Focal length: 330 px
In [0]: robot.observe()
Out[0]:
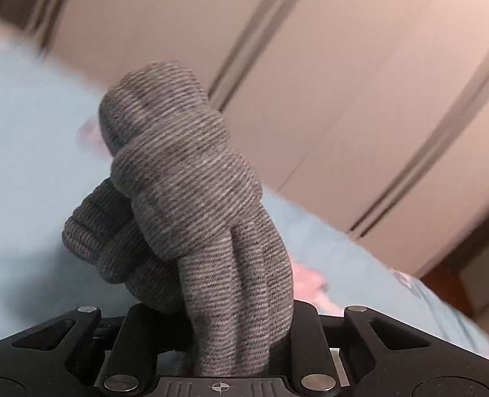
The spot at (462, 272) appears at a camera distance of 89.0 inches.
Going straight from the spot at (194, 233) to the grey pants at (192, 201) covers 0.3 inches.
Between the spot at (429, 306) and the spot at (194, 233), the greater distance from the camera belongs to the spot at (429, 306).
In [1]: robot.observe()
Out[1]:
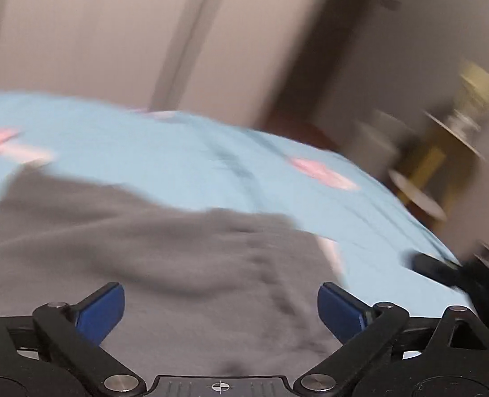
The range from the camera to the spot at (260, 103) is 60.9 inches.
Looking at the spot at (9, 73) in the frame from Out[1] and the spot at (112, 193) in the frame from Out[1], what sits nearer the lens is the spot at (112, 193) in the frame from Out[1].
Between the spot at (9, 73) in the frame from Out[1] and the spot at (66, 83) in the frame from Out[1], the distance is 9.5 inches.
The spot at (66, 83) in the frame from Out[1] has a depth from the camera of 43.4 inches.
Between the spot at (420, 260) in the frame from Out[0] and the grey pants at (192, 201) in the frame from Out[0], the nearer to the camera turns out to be the grey pants at (192, 201) in the frame from Out[0].
